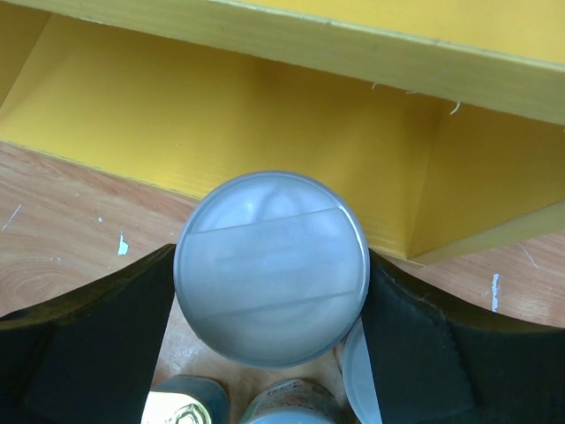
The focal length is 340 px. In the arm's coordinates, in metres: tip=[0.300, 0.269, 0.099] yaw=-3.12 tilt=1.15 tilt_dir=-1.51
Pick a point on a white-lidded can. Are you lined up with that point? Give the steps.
White-lidded can: at (291, 401)
Spot straight below the gripper: (265, 254)
Offset right in the image ~ 0.010 m
Offset up in the image ~ -0.065 m
Image right, in the arm's axes = (cos(yaw), sin(yaw)) = (cos(-3.12), sin(-3.12)) = (-1.000, -0.022)
Image up, in the arm's axes = (-sin(yaw), cos(yaw)) = (0.022, -1.000)
Move = offset right * image right + offset up * image up = 0.010 * (-1.000, -0.022) + (-0.065) * (0.022, -1.000) = (-0.011, 0.065) m
Target = tip + move = (0.300, 0.269) + (-0.011, 0.065) = (0.289, 0.334) m
Length of the move = sqrt((-0.011)**2 + 0.065**2) = 0.066 m
Lined up (within 0.02 m)? 0.066 >= 0.02, so no
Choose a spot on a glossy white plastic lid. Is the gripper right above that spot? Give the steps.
Glossy white plastic lid: at (271, 255)
Spot straight below the gripper: (265, 254)
Offset right in the image ~ 0.007 m
Offset up in the image ~ -0.005 m
Image right, in the arm's axes = (cos(yaw), sin(yaw)) = (cos(-3.12), sin(-3.12)) = (-1.000, -0.022)
Image up, in the arm's axes = (-sin(yaw), cos(yaw)) = (0.022, -1.000)
Move = offset right * image right + offset up * image up = 0.007 * (-1.000, -0.022) + (-0.005) * (0.022, -1.000) = (-0.007, 0.005) m
Target = tip + move = (0.300, 0.269) + (-0.007, 0.005) = (0.293, 0.274) m
Length of the move = sqrt((-0.007)**2 + 0.005**2) = 0.009 m
Lined up (within 0.02 m)? 0.009 < 0.02, so yes
